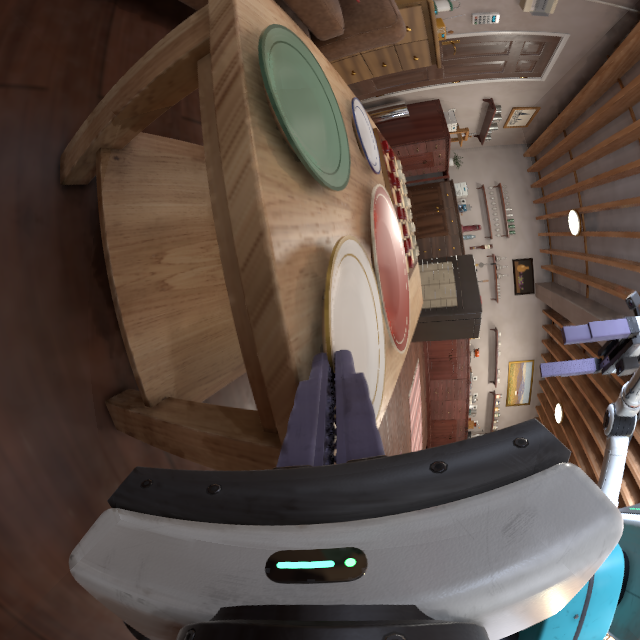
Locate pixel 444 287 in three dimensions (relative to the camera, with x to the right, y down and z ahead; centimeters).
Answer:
(70.9, -18.5, 157.3)

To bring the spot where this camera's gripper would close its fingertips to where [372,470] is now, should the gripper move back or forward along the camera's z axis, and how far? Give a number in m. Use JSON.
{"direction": "back", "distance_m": 0.138}

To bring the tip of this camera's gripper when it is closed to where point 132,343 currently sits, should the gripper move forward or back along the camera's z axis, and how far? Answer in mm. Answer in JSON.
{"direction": "forward", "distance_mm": 149}

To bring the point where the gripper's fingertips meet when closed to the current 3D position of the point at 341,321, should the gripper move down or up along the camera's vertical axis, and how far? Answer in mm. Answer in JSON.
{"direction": "up", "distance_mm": 32}

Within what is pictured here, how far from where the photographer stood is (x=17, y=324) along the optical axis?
0.907 ft

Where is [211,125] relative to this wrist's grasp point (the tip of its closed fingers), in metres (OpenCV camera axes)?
(-0.108, -0.208, 0.008)

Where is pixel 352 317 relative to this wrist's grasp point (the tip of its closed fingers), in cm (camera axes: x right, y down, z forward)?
(2.0, -3.6, 7.0)

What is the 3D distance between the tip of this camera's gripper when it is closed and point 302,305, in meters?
0.049

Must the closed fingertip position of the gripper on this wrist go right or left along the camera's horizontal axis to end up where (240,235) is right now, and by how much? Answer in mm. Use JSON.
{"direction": "left", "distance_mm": 62}

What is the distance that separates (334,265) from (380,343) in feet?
0.531

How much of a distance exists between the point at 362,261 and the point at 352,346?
0.090 metres

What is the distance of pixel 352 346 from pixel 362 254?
9.5cm

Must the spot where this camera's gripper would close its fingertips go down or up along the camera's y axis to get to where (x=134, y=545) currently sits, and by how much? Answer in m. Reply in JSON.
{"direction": "down", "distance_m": 0.019}

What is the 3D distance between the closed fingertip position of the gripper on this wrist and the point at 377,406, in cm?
12.0

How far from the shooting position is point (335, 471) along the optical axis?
6.9 cm

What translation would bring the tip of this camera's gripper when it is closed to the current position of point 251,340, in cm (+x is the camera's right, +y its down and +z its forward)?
(-7.0, -1.5, 4.8)

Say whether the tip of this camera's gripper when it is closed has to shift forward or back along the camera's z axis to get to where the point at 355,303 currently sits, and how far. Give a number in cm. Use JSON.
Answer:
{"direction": "forward", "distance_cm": 8.4}

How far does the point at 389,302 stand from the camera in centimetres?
44.9

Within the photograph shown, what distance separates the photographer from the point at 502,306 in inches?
181.03

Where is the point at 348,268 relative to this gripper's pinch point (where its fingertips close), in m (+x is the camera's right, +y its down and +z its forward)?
(0.016, -0.081, 0.062)
